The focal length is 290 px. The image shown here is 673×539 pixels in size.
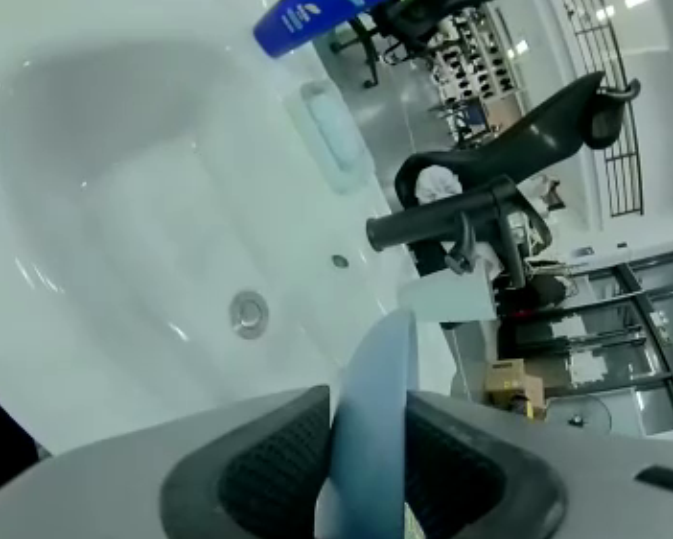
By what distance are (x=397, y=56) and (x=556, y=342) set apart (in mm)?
4009

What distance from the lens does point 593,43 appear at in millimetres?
2671

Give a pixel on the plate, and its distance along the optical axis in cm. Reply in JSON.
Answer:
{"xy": [374, 419], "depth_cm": 10.0}

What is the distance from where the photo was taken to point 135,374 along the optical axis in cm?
23.2

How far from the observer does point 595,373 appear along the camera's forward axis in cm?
283.0

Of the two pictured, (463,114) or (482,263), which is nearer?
(482,263)

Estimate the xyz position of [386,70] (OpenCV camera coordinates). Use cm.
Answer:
(39.8, -165.2, 206.7)

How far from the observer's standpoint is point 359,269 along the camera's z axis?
348 mm

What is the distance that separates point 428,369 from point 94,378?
1.419 ft

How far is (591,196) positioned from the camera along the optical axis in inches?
156.73

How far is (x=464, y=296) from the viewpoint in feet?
1.12

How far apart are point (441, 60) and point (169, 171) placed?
455.4 centimetres

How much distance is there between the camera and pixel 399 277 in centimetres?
40.7

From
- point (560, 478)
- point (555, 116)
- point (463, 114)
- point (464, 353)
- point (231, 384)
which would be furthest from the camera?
point (463, 114)

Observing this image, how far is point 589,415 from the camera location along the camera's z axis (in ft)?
8.11

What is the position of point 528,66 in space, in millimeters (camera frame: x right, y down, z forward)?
(2936, -3124, 3324)

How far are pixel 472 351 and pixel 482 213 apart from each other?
299.8cm

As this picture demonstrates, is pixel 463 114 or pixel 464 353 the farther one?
pixel 463 114
